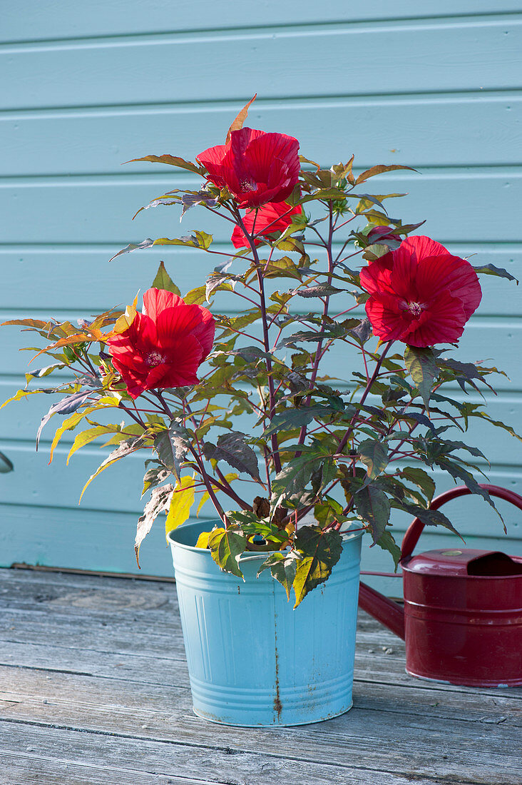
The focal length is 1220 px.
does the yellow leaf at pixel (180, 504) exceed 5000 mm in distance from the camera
no

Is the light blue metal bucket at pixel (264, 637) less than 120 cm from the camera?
no

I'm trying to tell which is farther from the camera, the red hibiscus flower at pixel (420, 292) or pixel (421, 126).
pixel (421, 126)

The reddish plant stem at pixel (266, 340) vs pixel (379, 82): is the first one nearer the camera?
yes

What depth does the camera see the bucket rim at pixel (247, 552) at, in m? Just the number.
1.78

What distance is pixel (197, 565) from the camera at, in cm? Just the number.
181

